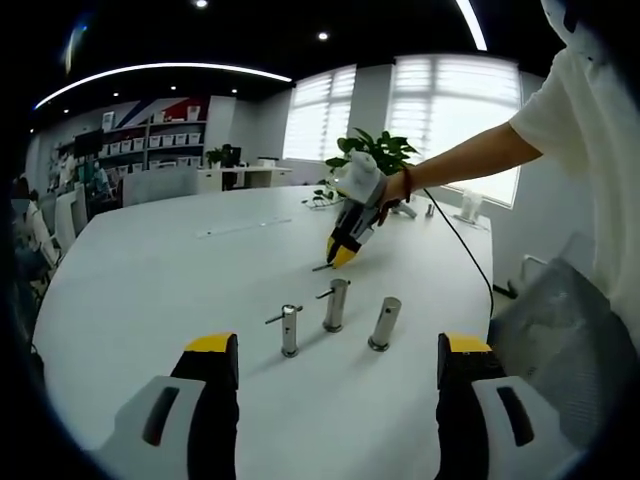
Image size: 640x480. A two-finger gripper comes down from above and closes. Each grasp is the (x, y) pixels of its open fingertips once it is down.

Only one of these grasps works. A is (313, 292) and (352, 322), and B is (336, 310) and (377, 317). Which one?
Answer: A

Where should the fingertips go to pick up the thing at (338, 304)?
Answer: [[317, 301], [357, 307]]

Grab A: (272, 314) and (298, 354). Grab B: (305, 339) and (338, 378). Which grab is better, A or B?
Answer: A

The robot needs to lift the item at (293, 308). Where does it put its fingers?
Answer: [[274, 314], [299, 353]]

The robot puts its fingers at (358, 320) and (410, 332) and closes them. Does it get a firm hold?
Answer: Yes

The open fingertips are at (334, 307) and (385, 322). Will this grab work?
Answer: No

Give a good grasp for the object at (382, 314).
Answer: [[367, 318], [403, 329]]

